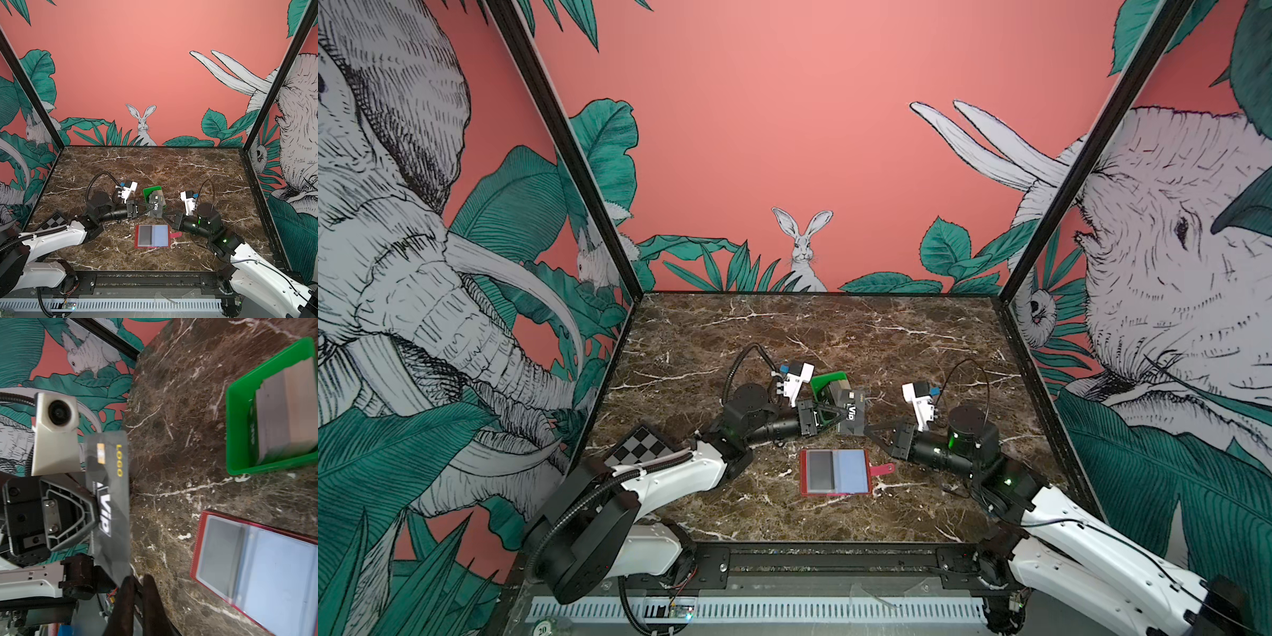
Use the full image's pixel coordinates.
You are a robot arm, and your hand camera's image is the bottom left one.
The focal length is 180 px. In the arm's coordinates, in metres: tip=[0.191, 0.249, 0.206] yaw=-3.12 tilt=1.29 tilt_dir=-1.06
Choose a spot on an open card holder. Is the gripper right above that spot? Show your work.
Open card holder: at (269, 566)
Going straight down, the gripper lands at: (289, 589)
Gap right in the image ≈ -0.011 m
Gap up in the image ≈ 0.021 m
Image right, in the arm's axes = (cos(yaw), sin(yaw)) = (cos(-3.12), sin(-3.12)) = (-1.000, -0.022)
Image up, in the arm's axes = (-sin(yaw), cos(yaw)) = (0.022, -1.000)
Move = gap right · image right + gap up · image up = -0.011 · (-1.000, -0.022) + 0.021 · (0.022, -1.000) = (0.011, -0.021) m
Target = tip + move = (0.191, 0.249) + (0.011, -0.021) = (0.202, 0.228) m
Length of the move = √(0.011² + (-0.021)²) = 0.024 m
Lined up (within 0.02 m)? 0.024 ≥ 0.02, so no
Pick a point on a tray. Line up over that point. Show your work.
Tray: at (239, 428)
Going straight down, the gripper lands at: (289, 589)
Gap right in the image ≈ 0.019 m (as if seen from straight overhead; perspective puts the point's pixel left of the landing spot)
Gap up in the image ≈ 0.188 m
Image right, in the arm's axes = (cos(yaw), sin(yaw)) = (cos(-3.12), sin(-3.12)) = (-1.000, -0.022)
Image up, in the arm's axes = (-sin(yaw), cos(yaw)) = (0.022, -1.000)
Move = gap right · image right + gap up · image up = 0.019 · (-1.000, -0.022) + 0.188 · (0.022, -1.000) = (-0.015, -0.188) m
Target = tip + move = (0.191, 0.249) + (-0.015, -0.188) = (0.176, 0.061) m
Length of the move = √((-0.015)² + (-0.188)²) = 0.189 m
Already lined up (within 0.02 m)? 0.189 ≥ 0.02, so no
